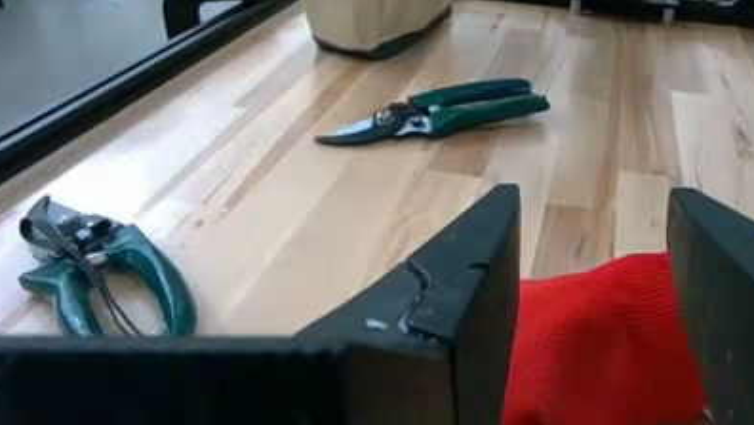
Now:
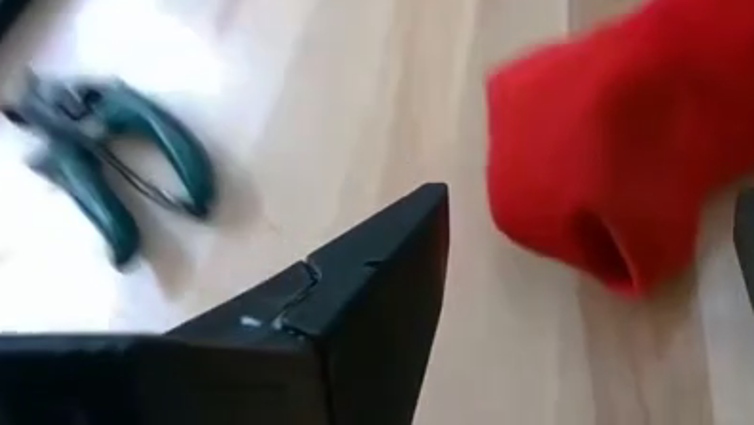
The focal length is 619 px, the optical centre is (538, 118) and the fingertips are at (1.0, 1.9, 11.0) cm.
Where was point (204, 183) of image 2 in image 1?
[185, 326]
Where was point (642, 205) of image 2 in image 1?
out of view
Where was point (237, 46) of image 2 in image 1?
[240, 222]
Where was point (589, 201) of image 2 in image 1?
[537, 409]
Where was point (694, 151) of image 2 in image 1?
[621, 386]
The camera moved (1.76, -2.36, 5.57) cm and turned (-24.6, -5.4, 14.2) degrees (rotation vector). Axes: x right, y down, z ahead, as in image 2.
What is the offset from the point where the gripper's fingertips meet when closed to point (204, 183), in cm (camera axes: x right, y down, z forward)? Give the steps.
In image 1: (185, 326)
Lens distortion: small
Without the rotation = (185, 326) rotated by (24.6, 5.4, -14.2) degrees = (303, 116)
Shift in x = 303 − 204 = 99 px
Pixels from centre = 303 − 538 = -235 px
Depth = (focal length × move right − pixels from centre × move ahead) ÷ shift = (619 × 1.76 − (-235) × 5.57) ÷ 99 = (1089.44 − (-1308.95)) ÷ 99 = 2398.39 ÷ 99 = 24.2 cm
Right of the camera ≈ -13.2 cm
Down from the camera ≈ 2.6 cm
Offset = (right, down, depth) − fingertips = (-13.2, 2.6, 24.2) − (1.0, 1.9, 11.0) = (-14.2, 0.7, 13.2) cm
Between the fingers? no
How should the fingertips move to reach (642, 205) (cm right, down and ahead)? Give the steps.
In image 1: out of view, so can't triangulate
Estimated depth ≈ 17.0 cm
Right of the camera = (x − centre x) × depth ÷ focal length = (642 − 538) × 17.0 ÷ 619 = 2.9 cm
Down from the camera = (y − centre y) × depth ÷ focal length = (205 − 118) × 17.0 ÷ 619 = 2.4 cm
Offset = (right, down, depth) − fingertips = (2.9, 2.4, 17.0) − (1.0, 1.9, 11.0) = (1.9, 0.5, 6.0) cm
Between the fingers? no
